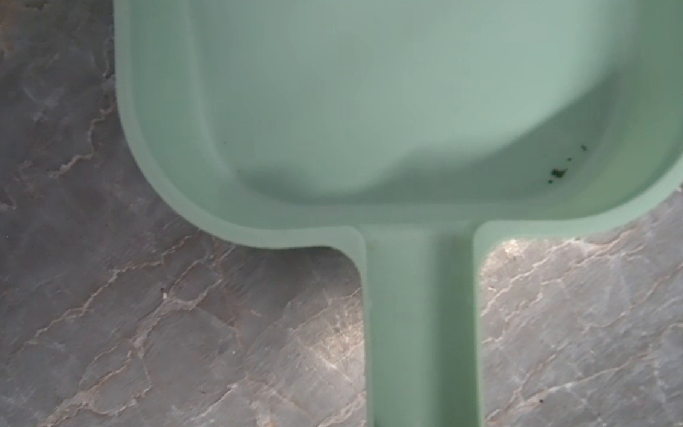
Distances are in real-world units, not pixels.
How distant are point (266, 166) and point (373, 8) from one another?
5.4cm

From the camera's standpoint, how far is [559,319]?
145 mm

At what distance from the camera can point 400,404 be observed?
0.303 feet

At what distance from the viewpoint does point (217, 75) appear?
0.419 ft

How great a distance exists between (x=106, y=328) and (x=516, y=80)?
0.16 metres

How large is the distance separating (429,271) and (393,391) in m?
0.03

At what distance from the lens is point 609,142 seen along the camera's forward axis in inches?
4.52

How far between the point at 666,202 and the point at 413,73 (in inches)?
3.84

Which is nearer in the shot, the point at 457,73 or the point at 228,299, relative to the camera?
the point at 457,73

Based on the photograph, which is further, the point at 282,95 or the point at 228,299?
the point at 228,299

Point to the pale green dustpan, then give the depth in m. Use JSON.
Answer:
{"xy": [416, 45], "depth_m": 0.124}

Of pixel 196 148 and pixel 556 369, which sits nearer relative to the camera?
pixel 196 148

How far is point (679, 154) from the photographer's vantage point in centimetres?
8.8

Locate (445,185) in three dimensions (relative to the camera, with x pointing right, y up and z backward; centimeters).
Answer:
(3.2, 0.8, -12.4)

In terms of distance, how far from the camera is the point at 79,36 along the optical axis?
0.14m

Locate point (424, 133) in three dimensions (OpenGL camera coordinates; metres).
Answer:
(0.026, 0.022, -0.125)

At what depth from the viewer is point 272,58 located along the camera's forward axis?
0.417ft

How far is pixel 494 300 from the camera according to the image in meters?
0.14
